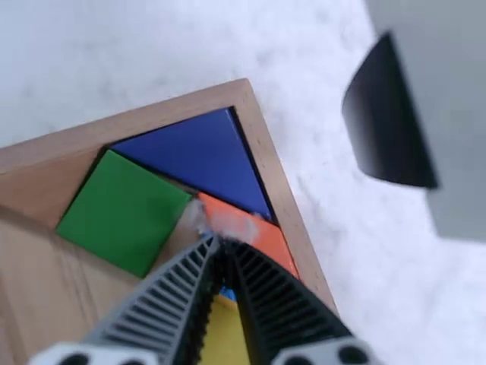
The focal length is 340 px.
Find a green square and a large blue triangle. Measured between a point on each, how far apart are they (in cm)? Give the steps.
Green square: at (121, 209), depth: about 11.6 cm
Large blue triangle: at (197, 151), depth: about 12.2 cm
Gap in the image plane: about 3.2 cm
Depth gap = 12.2 - 11.6 = 0.6 cm
Straight-line distance = sqrt(gap in the image plane^2 + depth gap^2) = sqrt(3.2^2 + 0.6^2) = 3.3 cm
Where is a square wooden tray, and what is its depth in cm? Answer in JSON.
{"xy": [265, 151], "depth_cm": 12.6}
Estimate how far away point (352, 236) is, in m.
0.134
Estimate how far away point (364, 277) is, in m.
0.133
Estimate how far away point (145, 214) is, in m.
0.117
